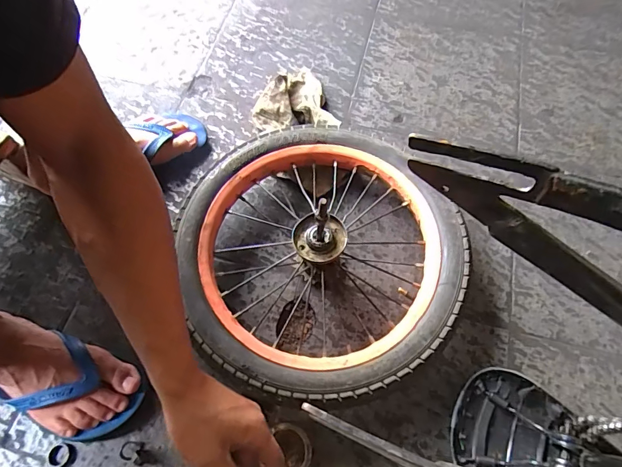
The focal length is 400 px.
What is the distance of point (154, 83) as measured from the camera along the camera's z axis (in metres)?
0.735

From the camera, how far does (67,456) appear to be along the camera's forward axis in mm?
477

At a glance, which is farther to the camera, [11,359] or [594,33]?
[594,33]

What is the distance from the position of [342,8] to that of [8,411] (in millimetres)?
886

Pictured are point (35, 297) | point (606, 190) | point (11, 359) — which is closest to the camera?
point (606, 190)

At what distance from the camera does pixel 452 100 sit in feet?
2.374

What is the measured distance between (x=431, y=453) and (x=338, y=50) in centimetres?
69.2

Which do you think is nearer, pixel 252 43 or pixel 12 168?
pixel 12 168

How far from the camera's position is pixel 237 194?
0.568m

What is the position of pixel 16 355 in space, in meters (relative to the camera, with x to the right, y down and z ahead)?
(-0.335, 0.138, 0.451)

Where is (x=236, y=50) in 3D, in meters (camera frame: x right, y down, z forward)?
(-0.146, -0.359, 0.778)

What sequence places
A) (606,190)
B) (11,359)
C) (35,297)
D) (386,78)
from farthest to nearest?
(386,78)
(35,297)
(11,359)
(606,190)

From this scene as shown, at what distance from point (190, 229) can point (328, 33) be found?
20.32 inches

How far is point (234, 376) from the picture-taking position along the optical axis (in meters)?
0.452

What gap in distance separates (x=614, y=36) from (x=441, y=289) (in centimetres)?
69.6

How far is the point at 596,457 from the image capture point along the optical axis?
0.413m

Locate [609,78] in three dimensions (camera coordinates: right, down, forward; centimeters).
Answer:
(56.0, -29.0, 74.4)

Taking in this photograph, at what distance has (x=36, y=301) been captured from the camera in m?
0.560

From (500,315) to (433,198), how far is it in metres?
0.191

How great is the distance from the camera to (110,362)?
1.610ft

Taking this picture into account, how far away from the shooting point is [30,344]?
463 millimetres

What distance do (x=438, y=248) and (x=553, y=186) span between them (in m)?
0.357

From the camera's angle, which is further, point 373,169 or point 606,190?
point 373,169
